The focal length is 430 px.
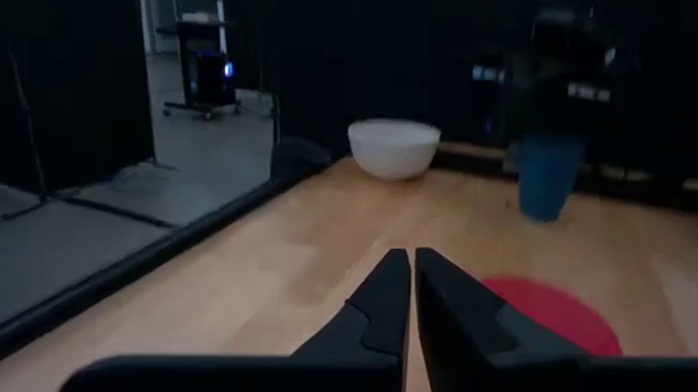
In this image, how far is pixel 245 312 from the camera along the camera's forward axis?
1.228 feet

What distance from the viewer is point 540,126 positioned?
1.786ft

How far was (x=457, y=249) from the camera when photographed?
1.611 ft

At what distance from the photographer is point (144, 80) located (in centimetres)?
305.0

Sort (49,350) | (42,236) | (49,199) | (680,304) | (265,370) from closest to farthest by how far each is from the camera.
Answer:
(265,370), (49,350), (680,304), (42,236), (49,199)

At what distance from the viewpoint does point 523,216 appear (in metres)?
0.579

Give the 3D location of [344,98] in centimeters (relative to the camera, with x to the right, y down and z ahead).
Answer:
(-1.0, -22.7, 98.9)

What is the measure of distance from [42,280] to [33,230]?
545 millimetres

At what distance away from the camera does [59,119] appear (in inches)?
101.26

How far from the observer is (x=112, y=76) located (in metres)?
2.816

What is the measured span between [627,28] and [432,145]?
410mm

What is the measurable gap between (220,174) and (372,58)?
2380 millimetres

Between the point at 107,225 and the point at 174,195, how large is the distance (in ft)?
1.566

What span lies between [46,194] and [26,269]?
864 millimetres

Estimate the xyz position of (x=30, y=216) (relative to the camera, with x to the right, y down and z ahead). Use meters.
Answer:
(-1.718, 0.110, 2.369)

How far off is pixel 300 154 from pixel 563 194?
1.322ft

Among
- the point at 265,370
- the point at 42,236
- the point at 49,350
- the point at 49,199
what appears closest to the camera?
the point at 265,370

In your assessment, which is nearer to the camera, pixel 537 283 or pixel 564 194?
pixel 537 283

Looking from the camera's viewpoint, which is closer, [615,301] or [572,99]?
[615,301]

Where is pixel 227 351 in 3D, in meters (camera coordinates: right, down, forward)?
(-0.093, 0.119, 0.330)

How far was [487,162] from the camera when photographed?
0.765 metres

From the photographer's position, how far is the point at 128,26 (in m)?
2.836
